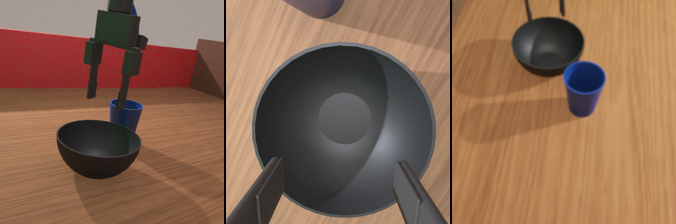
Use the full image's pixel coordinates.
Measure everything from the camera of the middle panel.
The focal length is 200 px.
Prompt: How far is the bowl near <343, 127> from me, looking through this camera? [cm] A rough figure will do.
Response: 25 cm.

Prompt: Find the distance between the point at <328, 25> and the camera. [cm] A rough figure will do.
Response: 23 cm.

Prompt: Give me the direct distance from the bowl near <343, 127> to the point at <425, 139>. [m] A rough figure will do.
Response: 0.10 m.

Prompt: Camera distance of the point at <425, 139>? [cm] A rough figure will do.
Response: 19 cm.

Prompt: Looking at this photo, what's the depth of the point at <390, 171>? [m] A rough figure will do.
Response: 0.22 m.

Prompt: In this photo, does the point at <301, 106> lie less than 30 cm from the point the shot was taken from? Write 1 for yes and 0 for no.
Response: 1

